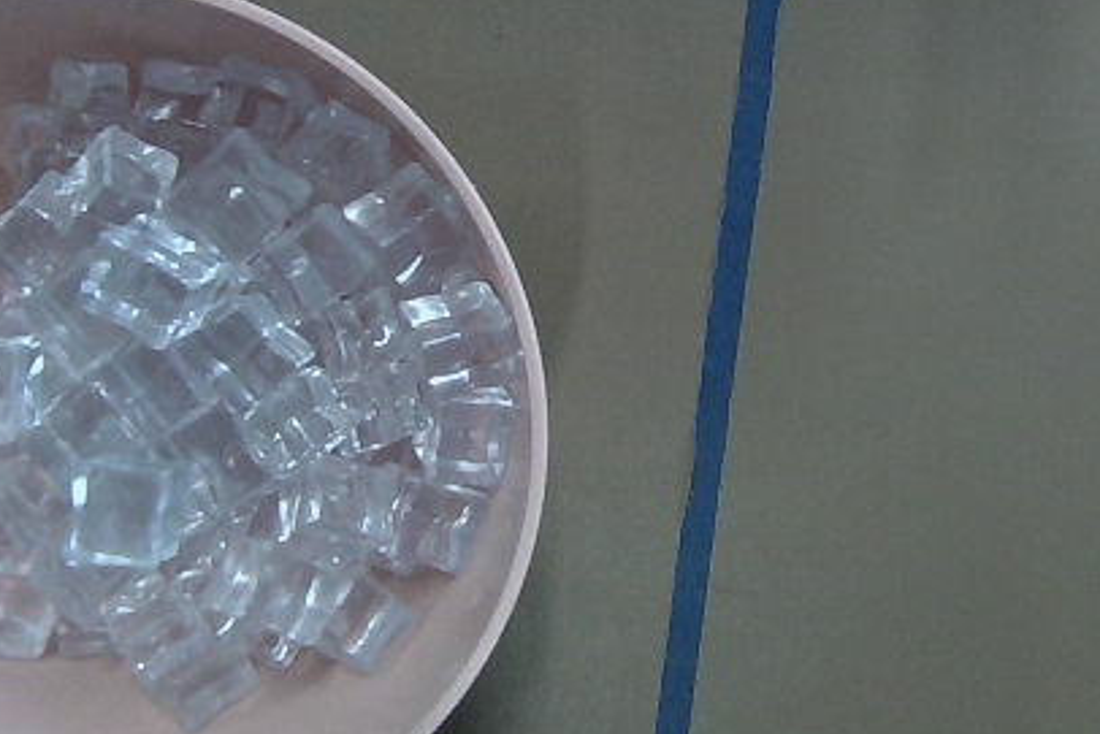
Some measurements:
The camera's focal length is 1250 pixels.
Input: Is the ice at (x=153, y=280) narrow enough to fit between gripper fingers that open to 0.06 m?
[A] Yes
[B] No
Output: [A]
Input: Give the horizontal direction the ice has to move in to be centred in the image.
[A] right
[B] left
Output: [A]
